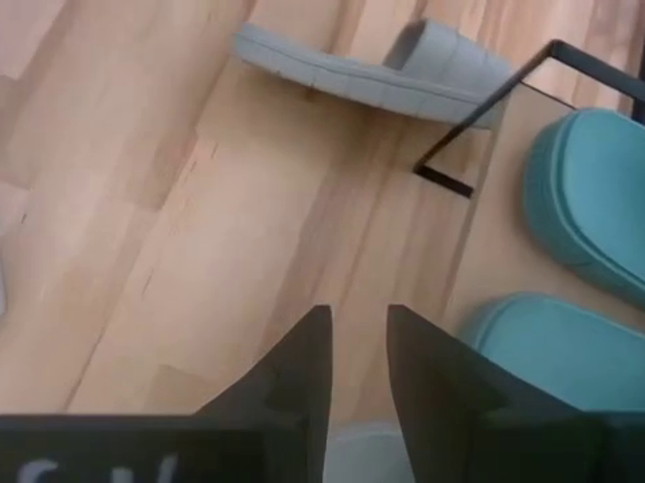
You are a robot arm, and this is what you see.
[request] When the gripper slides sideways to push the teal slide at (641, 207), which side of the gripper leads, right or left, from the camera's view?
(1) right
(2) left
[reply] 1
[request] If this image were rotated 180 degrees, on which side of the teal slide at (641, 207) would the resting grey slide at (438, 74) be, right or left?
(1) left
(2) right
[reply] 2
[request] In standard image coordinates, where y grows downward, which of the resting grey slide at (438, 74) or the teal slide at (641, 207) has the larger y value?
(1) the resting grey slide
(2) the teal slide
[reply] 2
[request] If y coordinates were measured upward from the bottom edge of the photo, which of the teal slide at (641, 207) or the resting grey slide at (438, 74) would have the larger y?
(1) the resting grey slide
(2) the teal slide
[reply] 1
